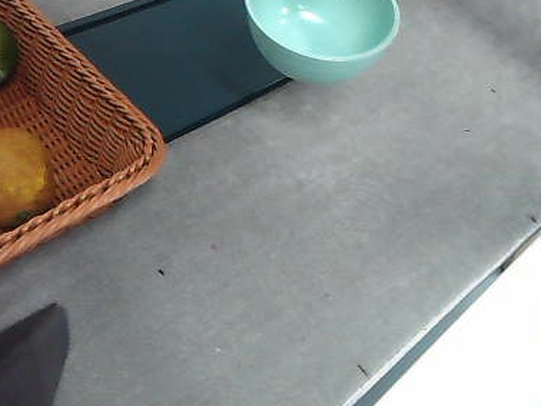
The surface at (398,82) vs the surface at (166,272): is the first one farther from the camera? (Y/N)
Answer: Y
Looking at this photo, what's the depth of the surface at (430,27), in inches? Tell me briefly.
Answer: Approximately 27.5 in.
how far away is the surface at (98,13) from the camera in this shot
Answer in inches. Tell me briefly.
Answer: The surface at (98,13) sits about 24.5 in away.
How far does the surface at (199,372) lie from the point of view of this shot, in inches? Tell me briefly.
Answer: Depth: 17.2 in.
